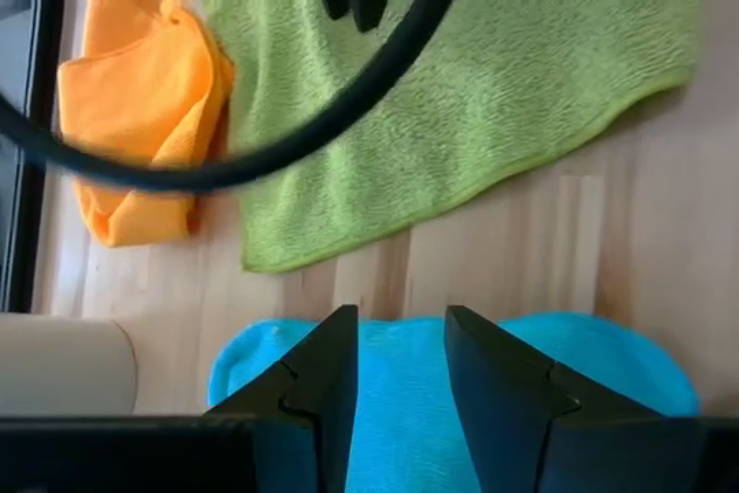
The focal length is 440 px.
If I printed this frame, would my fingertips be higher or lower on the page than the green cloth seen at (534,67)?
lower
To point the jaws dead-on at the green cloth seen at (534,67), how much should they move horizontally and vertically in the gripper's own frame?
right 6.5 cm, up 6.5 cm
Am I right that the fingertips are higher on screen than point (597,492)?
yes
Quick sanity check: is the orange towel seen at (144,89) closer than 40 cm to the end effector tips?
yes
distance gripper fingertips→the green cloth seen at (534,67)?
around 15.3 cm
